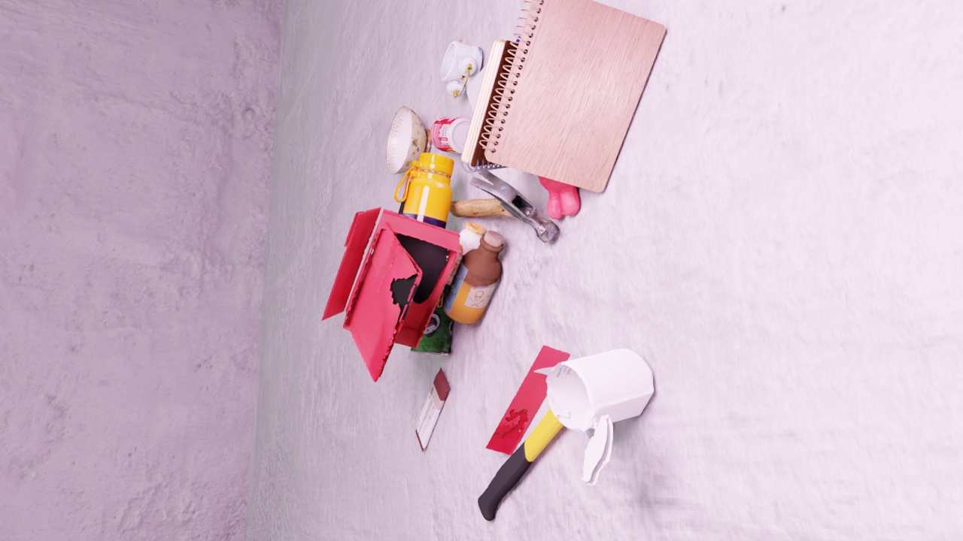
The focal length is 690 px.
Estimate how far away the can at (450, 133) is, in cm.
125.1
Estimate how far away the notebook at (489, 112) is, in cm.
94.1
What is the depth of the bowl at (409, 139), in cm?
144.3
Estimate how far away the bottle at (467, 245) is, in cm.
115.8
